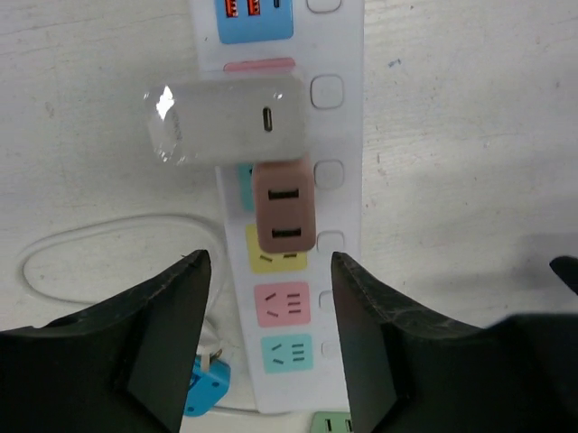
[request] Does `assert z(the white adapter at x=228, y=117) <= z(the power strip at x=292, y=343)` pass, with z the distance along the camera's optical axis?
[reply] Yes
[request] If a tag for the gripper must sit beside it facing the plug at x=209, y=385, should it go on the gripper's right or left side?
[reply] Left
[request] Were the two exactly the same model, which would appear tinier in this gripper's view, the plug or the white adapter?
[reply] The plug
